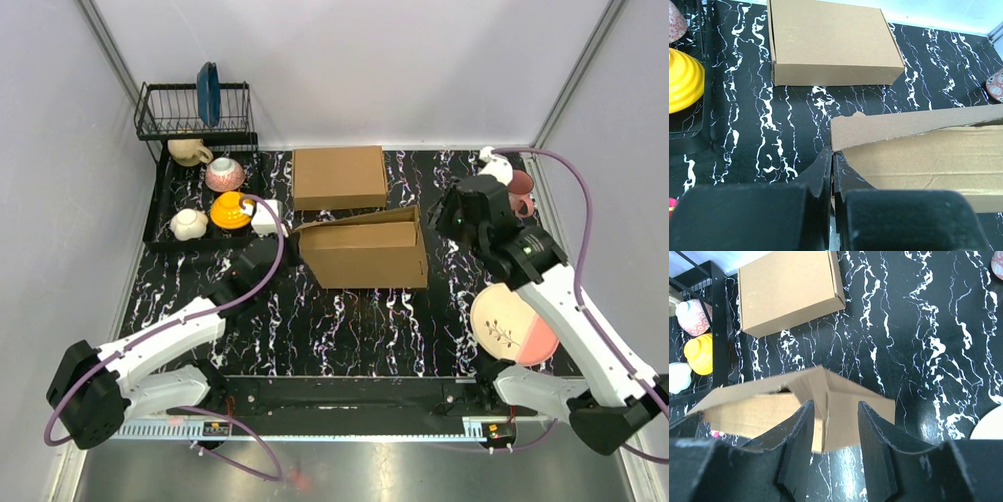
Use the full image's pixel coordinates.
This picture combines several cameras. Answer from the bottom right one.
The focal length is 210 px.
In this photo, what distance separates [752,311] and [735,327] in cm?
13.8

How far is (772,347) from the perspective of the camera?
542 mm

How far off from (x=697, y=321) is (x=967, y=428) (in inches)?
28.60

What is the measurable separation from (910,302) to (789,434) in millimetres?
424

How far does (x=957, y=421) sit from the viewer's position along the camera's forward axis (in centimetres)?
36.9

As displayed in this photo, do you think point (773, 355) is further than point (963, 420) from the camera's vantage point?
Yes

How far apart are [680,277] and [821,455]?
2.351 feet

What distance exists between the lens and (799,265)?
0.47 metres

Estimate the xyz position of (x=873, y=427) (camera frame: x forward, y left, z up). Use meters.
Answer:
(0.093, -0.016, -0.022)

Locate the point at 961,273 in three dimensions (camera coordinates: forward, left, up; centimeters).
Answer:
(39.9, -24.3, 20.8)

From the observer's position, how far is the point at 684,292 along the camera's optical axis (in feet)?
2.26

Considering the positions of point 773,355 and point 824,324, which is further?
point 773,355

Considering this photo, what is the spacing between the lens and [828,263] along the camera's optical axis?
44.1cm

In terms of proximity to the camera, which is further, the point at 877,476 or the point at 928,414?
the point at 928,414

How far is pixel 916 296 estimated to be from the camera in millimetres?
424

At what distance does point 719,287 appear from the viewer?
615mm

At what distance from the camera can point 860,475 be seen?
1.372ft

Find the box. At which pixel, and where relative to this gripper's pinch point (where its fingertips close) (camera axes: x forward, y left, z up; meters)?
(747, 413), offset (0.153, 0.133, -0.032)
